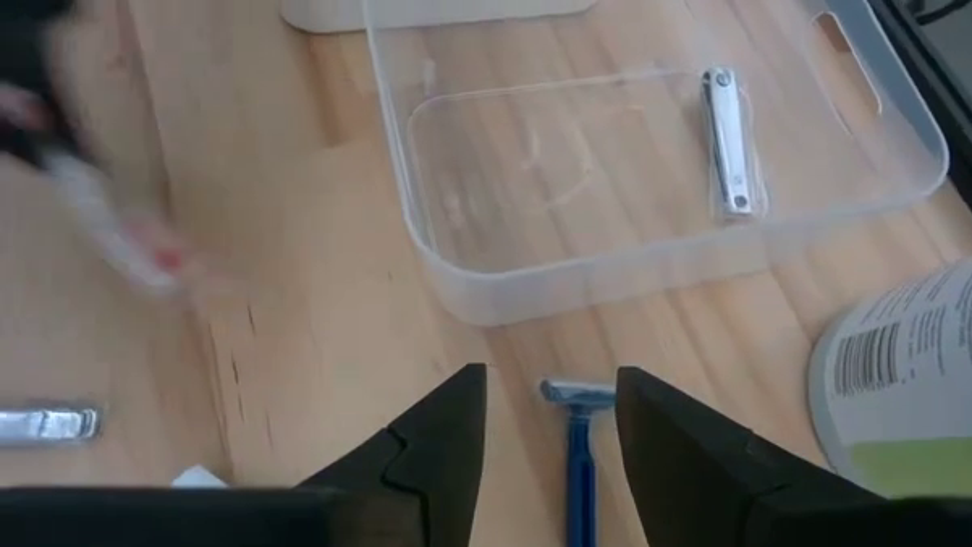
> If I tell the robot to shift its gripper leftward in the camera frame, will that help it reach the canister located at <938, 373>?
No.
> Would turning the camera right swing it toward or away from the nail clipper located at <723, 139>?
Toward.
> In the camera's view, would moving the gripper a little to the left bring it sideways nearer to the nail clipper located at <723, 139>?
No.
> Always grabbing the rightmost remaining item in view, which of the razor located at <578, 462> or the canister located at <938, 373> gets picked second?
The razor.
